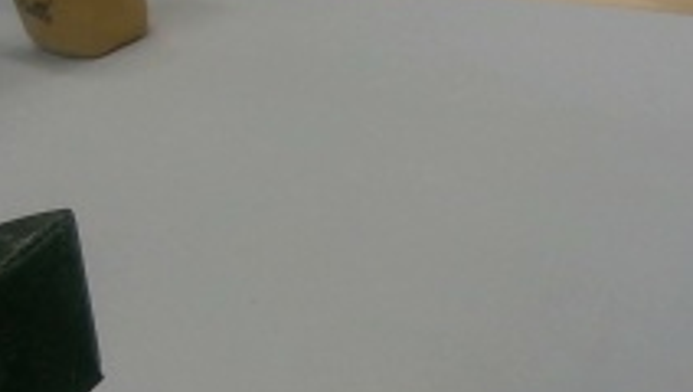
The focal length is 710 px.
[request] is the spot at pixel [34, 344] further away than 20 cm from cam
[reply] No.
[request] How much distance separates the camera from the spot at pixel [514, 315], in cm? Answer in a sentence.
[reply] From the lens, the spot at pixel [514, 315] is about 22.0 cm away.
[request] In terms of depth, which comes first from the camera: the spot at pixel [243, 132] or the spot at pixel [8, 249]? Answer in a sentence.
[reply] Checking the spot at pixel [243, 132] against the spot at pixel [8, 249], the one with less depth is the spot at pixel [8, 249].
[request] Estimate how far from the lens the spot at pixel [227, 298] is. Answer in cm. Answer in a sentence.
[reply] Relative to the camera, the spot at pixel [227, 298] sits at a depth of 25.0 cm.
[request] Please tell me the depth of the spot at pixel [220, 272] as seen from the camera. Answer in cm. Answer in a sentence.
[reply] From where the picture was taken, the spot at pixel [220, 272] is about 26.3 cm away.
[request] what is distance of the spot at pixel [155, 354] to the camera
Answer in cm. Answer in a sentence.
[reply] Looking through the camera, the spot at pixel [155, 354] is about 23.1 cm away.
